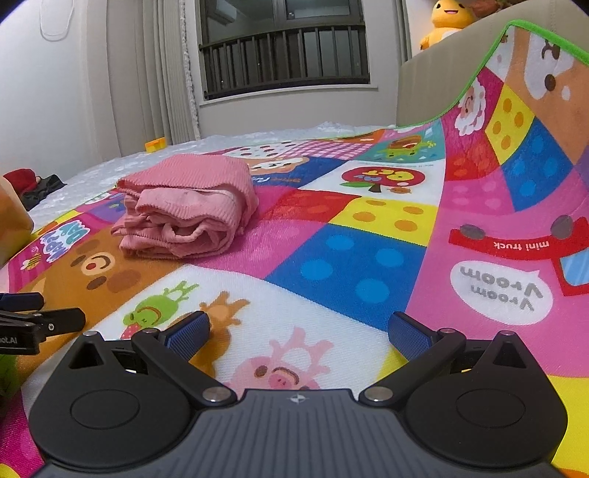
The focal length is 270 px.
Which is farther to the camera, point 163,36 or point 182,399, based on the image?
point 163,36

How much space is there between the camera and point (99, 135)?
5.067 feet

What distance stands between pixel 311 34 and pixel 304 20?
0.139 meters

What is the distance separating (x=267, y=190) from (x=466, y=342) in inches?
13.32

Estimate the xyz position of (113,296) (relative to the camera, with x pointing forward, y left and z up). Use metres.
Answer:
(0.198, 0.162, -0.039)

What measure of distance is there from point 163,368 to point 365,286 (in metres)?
0.147

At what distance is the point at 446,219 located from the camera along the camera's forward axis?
25.6 cm

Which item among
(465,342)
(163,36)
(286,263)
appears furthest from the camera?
(163,36)

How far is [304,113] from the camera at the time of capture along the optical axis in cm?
196.5

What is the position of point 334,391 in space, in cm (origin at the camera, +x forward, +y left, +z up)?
(5.9, -0.8, -3.3)

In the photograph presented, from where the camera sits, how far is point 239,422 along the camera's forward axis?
48 mm

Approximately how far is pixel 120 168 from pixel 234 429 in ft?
4.100

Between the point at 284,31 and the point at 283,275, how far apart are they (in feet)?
7.761

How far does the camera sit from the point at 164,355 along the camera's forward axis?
7.1 centimetres

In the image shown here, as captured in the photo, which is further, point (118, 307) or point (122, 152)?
point (122, 152)

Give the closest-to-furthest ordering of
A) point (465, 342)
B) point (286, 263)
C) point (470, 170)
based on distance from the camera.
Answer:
1. point (465, 342)
2. point (286, 263)
3. point (470, 170)

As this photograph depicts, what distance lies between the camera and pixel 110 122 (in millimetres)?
1629

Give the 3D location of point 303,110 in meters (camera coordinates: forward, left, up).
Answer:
(1.956, -0.028, 1.111)

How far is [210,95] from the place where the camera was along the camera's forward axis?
2.066m

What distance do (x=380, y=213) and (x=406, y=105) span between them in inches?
36.70

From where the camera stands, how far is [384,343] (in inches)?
5.61

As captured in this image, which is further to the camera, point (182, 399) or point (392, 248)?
point (392, 248)

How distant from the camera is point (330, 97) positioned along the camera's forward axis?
1863 millimetres
